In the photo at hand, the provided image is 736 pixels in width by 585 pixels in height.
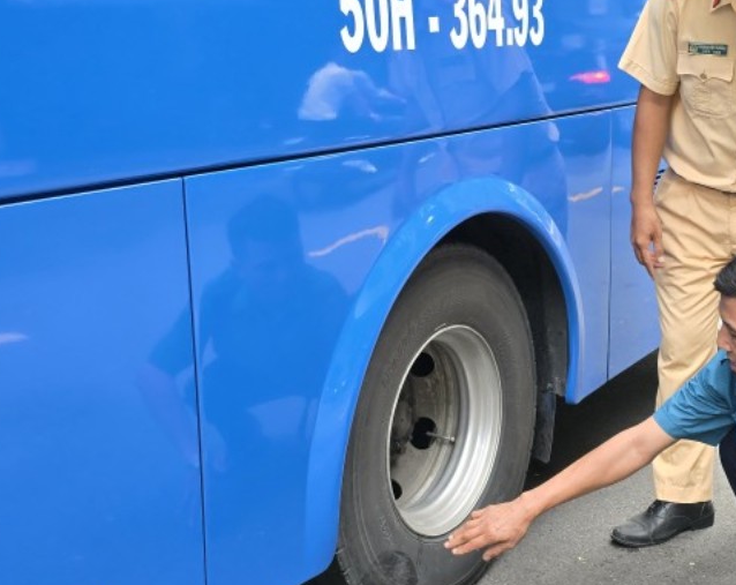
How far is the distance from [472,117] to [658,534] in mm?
1444

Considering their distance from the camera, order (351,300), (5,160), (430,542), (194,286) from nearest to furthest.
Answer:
(5,160) < (194,286) < (351,300) < (430,542)

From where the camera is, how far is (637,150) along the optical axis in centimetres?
329

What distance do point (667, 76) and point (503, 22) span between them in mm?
554

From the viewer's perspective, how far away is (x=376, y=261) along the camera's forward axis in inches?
99.8

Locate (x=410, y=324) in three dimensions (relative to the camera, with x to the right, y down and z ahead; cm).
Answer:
(10, 8, 276)

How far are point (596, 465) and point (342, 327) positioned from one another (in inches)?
25.5

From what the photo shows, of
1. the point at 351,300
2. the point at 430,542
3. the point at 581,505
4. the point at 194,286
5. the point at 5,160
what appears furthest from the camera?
the point at 581,505

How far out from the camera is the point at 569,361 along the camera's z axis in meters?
3.44

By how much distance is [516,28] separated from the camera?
302cm

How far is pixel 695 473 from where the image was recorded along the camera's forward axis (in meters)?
3.41

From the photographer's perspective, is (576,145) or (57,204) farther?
(576,145)

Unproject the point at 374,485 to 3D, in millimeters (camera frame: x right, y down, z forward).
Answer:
(16, 447, 2731)

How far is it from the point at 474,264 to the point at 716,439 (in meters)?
0.75

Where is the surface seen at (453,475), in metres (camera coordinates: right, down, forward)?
(0.24, 0.50, 3.22)

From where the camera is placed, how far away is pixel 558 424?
4551 millimetres

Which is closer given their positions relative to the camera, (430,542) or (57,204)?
(57,204)

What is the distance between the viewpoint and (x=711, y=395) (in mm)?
2572

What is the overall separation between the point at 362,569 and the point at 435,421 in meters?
0.60

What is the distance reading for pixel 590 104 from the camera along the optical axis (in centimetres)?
346

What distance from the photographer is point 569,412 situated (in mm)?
4676

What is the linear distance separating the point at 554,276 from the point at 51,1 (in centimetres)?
194

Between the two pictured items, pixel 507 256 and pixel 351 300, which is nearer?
pixel 351 300
